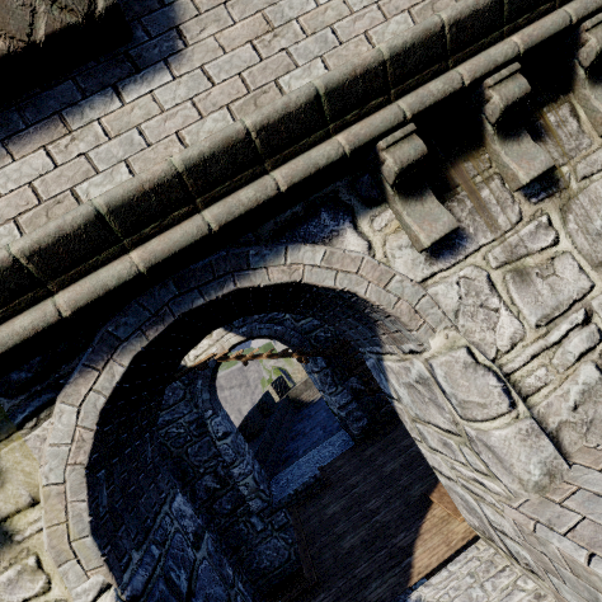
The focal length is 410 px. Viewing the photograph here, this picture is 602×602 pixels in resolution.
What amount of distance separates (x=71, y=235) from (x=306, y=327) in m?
8.87

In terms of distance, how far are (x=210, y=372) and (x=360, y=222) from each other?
8.28m

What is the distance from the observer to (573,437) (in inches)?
128

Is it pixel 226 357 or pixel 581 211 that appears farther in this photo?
pixel 226 357

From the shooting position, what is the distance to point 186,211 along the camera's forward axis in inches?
109

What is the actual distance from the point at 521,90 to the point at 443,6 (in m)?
0.84

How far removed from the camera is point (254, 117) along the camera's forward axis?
2.73 metres

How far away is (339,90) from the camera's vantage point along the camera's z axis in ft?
9.42

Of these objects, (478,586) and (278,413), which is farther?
(278,413)

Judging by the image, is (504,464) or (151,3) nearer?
(151,3)

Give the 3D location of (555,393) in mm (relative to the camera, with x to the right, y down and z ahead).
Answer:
(2116, 776, 3286)

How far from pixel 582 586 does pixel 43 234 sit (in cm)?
404

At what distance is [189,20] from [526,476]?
401 cm

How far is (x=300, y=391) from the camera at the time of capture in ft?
69.7

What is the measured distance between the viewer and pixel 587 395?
3316mm

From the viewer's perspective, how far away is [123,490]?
3.38m

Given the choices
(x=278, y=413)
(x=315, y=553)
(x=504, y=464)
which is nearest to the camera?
(x=504, y=464)

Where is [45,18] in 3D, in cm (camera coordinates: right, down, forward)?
(-141, -154, 240)

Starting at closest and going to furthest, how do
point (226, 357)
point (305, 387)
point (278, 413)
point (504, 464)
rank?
1. point (504, 464)
2. point (226, 357)
3. point (278, 413)
4. point (305, 387)

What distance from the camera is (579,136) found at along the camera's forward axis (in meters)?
3.63

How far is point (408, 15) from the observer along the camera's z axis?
3028 millimetres

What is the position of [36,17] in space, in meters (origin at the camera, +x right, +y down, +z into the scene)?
(-1.45, -1.54, 2.39)

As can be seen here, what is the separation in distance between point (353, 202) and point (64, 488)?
9.67 ft
